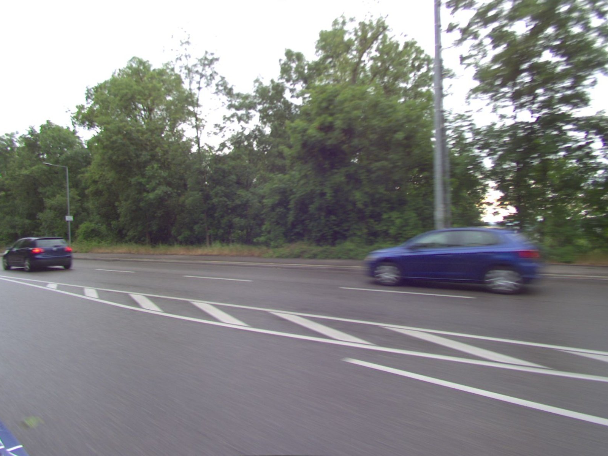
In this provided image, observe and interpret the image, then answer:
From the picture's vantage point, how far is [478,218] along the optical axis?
15018mm

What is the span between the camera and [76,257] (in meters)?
15.4

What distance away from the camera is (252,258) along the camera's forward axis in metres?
19.1

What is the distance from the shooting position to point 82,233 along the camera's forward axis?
33.7 m

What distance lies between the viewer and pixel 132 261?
68.0 feet

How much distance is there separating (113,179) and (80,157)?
18026 millimetres

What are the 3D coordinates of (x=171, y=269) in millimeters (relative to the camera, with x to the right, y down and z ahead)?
(-5763, 1744, 16188)

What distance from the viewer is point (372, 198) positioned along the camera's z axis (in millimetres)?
17045

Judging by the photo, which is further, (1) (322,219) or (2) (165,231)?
(2) (165,231)

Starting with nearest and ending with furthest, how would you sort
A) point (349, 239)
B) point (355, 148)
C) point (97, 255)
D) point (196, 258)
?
point (355, 148)
point (349, 239)
point (196, 258)
point (97, 255)

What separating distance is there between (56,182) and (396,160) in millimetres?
43665

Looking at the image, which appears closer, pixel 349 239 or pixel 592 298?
pixel 592 298

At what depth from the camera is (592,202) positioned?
15.9 metres

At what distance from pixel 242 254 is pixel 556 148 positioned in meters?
14.0

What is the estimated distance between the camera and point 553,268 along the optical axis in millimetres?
7776

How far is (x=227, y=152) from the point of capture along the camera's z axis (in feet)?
82.8

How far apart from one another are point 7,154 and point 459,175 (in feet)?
172

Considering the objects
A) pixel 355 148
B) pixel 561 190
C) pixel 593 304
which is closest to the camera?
pixel 593 304

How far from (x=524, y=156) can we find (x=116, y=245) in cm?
3170

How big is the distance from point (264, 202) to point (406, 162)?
34.3ft

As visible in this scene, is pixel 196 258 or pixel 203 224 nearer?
pixel 196 258

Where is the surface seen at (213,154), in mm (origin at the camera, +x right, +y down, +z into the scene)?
(-6149, -4865, 25509)

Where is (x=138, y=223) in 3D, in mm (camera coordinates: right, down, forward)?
(-14112, -409, 31624)
